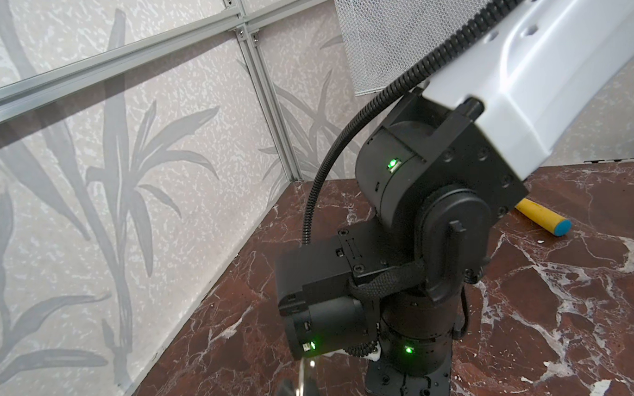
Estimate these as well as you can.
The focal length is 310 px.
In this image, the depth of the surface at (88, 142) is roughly 450mm.
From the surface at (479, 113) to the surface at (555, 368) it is 316mm.
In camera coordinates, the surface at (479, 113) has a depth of 157mm.
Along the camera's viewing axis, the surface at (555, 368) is 327mm out.
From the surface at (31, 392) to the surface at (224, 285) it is 298mm.
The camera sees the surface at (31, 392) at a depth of 366mm.
